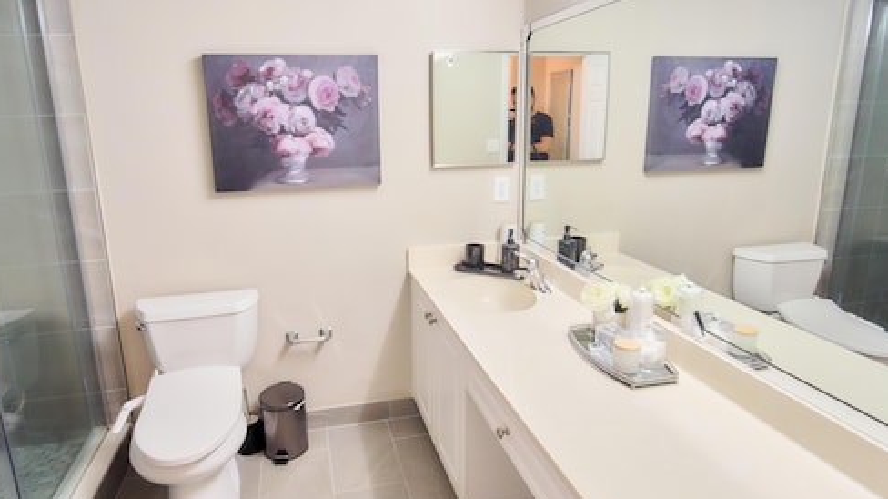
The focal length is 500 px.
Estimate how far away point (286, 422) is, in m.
2.238
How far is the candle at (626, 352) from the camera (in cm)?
135.4
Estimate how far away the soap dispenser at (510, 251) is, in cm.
228.7
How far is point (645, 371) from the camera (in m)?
1.362
